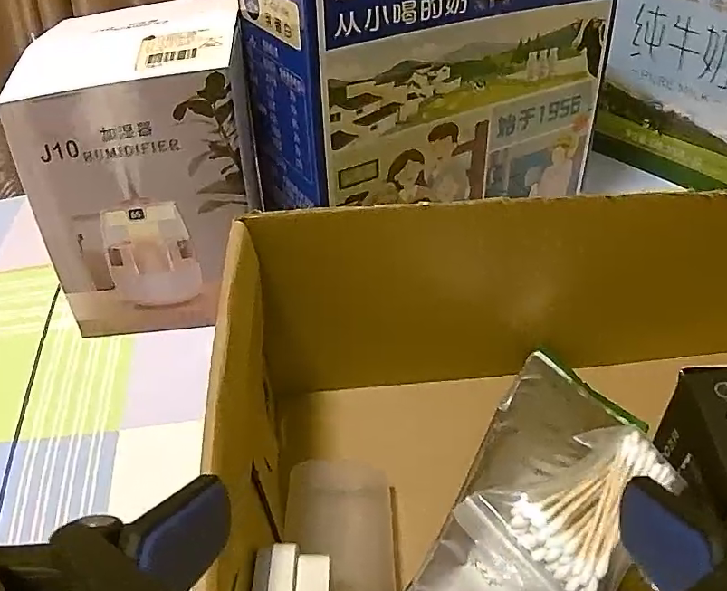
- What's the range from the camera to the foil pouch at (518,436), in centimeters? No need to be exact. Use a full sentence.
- Relative to the camera, the foil pouch at (518,436) sits at a depth of 31 cm.
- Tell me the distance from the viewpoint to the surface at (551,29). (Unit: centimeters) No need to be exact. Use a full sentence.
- From the viewpoint of this photo, the surface at (551,29) is 38 cm away.
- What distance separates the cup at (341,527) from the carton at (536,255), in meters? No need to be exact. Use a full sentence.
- The Euclidean distance from the cup at (341,527) to the carton at (536,255) measures 0.16 m.
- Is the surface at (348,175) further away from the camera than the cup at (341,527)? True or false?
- True.
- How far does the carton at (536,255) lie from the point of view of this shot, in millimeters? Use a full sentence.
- From where the picture was taken, the carton at (536,255) is about 332 mm away.
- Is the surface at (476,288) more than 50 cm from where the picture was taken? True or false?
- False.
